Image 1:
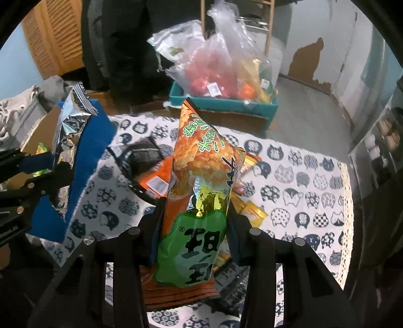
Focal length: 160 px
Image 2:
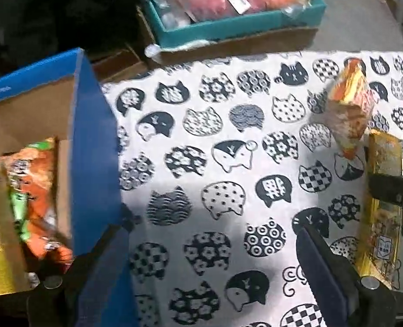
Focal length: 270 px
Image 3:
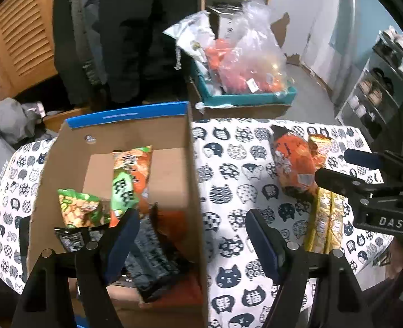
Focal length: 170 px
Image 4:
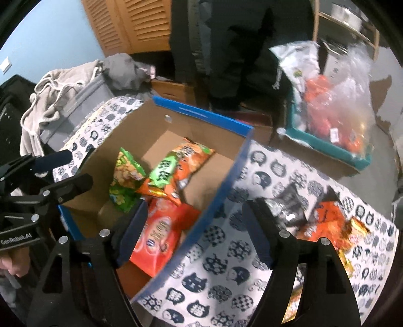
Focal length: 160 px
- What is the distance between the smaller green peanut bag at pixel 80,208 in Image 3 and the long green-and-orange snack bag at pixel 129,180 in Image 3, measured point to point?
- Around 86 mm.
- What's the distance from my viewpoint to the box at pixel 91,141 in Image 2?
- Around 184 mm.
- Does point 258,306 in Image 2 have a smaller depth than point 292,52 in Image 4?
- Yes.
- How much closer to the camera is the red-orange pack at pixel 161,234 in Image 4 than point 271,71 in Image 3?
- 244 mm.
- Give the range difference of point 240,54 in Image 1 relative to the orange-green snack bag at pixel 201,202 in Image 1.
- Around 261 mm.
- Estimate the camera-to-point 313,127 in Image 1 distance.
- Around 862 mm.
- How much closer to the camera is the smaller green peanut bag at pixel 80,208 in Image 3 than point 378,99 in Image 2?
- 119 mm.
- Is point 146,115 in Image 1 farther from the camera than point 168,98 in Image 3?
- No.
